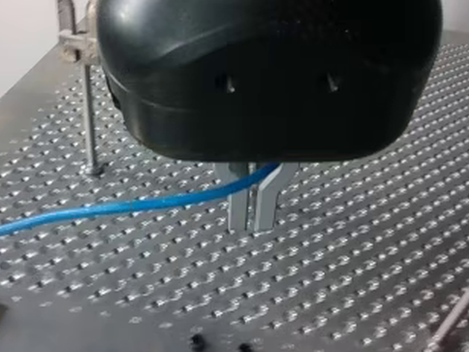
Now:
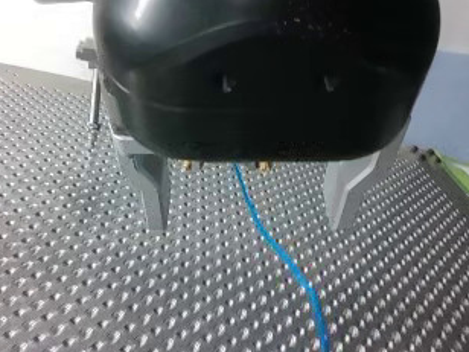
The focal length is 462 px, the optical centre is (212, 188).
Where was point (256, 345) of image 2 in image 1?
[433, 204]
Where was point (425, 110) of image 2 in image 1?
out of view
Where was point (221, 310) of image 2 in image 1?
[398, 178]
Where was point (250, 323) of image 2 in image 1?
[425, 189]
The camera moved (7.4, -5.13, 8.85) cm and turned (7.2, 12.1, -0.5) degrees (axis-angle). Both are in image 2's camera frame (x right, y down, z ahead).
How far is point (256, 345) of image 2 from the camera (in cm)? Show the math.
Match in image 1: (433, 204)
Lens distortion: small
With the camera's turn undone = (433, 204) rotated by (-7.2, -12.1, 0.5) degrees = (324, 261)
Parallax in y = 261 - 345 = -84 px
Pixels from centre = 261 - 188 = 73 px
Depth = (focal length · move down - pixels from centre · move ahead) / parallax = (462 · (-5.13) - 73 · 8.85) / (-84) = (-2370.06 - 646.05) / (-84) = -3016.11 / (-84) = 35.9 cm
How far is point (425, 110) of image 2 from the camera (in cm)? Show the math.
Match in image 1: out of view, so can't triangulate
Estimated depth ≈ 96.3 cm
